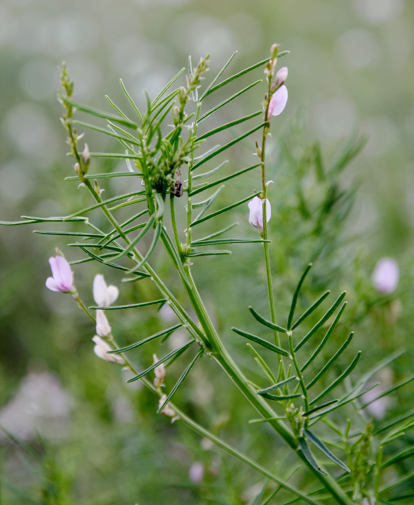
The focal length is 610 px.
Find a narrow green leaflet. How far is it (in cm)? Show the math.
Position in the image: (242, 73)
Opposite edges: (203, 95), (288, 51)
Span in pixels = √((288 - 203)² + (95 - 51)²) = 96 px
Physical span ≈ 2.6 cm
Distance = focal length × physical span / span in pixels = 610 × 2.6 / 96 = 16.5 cm
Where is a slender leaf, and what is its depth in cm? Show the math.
Position in the image: (100, 113)
Opposite edges: (62, 98), (137, 127)
Span in pixels = √((137 - 62)² + (127 - 98)²) = 80 px
Physical span ≈ 1.9 cm
Distance = focal length × physical span / span in pixels = 610 × 1.9 / 80 = 14.5 cm
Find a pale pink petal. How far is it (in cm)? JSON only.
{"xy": [278, 101], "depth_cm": 16.7}
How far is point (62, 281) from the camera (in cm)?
18.1
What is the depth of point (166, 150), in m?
0.162
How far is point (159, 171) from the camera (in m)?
0.164
